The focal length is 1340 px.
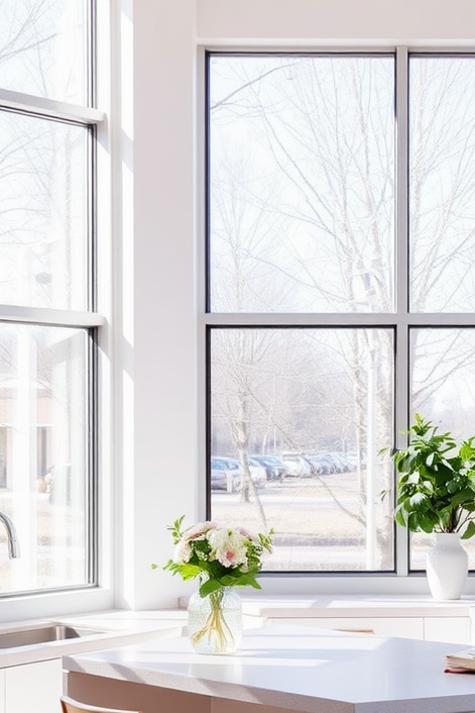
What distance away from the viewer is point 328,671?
3.10 m

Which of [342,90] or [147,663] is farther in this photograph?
[342,90]

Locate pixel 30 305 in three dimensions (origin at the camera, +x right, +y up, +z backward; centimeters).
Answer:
(-78, 19, -512)

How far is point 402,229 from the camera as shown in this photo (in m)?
5.55

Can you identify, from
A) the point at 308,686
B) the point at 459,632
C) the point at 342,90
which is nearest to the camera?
the point at 308,686

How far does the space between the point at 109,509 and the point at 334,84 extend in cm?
197

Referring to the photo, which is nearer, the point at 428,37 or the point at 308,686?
the point at 308,686

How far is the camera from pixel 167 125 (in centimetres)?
533

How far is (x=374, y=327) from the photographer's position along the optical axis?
18.2ft

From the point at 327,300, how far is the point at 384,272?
26 cm

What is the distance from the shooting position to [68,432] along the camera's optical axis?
5.21 meters

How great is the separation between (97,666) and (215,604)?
0.33 metres

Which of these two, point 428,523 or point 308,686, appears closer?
point 308,686

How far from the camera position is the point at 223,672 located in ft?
10.1

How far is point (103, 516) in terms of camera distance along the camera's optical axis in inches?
206

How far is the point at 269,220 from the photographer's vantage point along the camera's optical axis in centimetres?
559

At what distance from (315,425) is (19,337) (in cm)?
127

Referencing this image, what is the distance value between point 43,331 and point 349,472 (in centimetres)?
137

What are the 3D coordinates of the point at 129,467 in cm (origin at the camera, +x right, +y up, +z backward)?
(-42, -43, -518)

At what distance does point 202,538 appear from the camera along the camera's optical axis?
333 centimetres

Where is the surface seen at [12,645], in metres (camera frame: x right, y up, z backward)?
(-0.80, -1.03, -4.72)

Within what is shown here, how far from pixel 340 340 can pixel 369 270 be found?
0.31 metres

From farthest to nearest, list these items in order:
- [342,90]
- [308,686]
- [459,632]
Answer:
[342,90] > [459,632] > [308,686]
